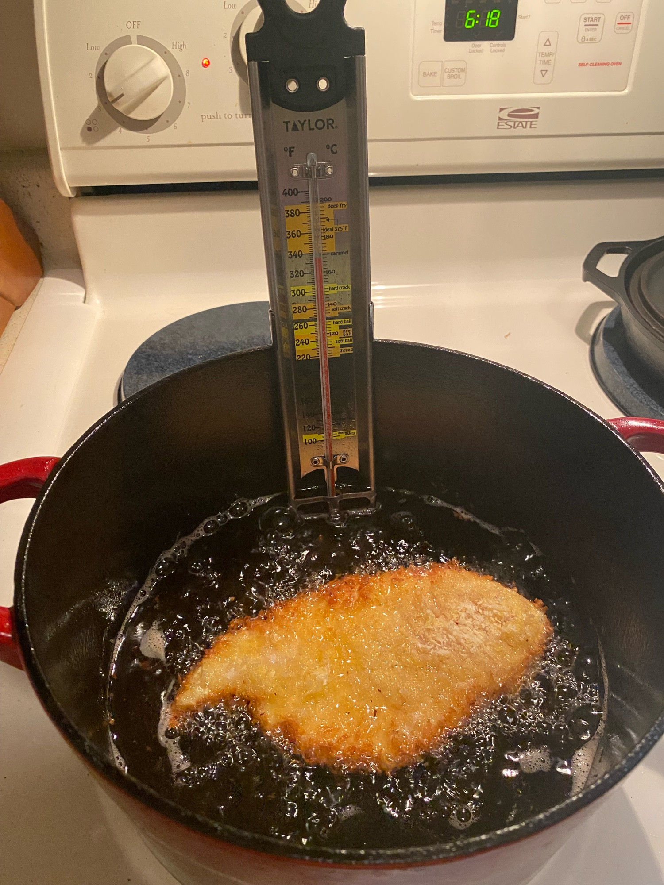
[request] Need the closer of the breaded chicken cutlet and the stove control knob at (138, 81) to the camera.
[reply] the breaded chicken cutlet
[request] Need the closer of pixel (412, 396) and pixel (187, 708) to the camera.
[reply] pixel (187, 708)
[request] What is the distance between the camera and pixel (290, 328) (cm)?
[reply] 44.0 cm
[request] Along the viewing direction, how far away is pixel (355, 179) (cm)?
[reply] 40.5 cm
